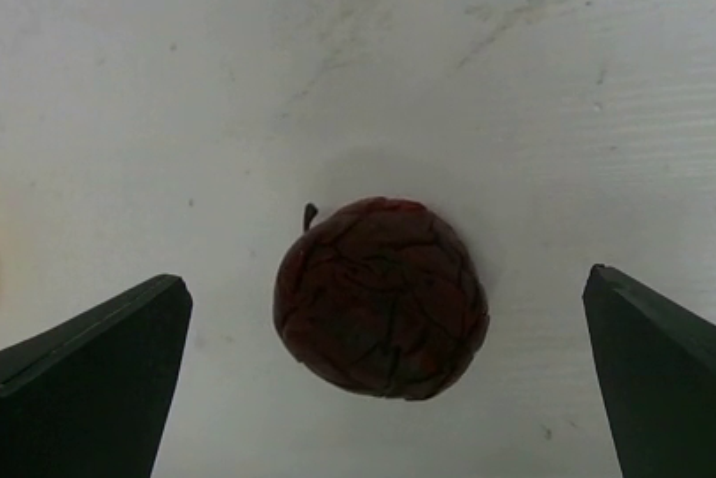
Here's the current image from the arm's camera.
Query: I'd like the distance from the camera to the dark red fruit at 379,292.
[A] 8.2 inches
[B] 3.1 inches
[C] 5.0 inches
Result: A
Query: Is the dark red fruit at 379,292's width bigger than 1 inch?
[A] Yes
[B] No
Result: A
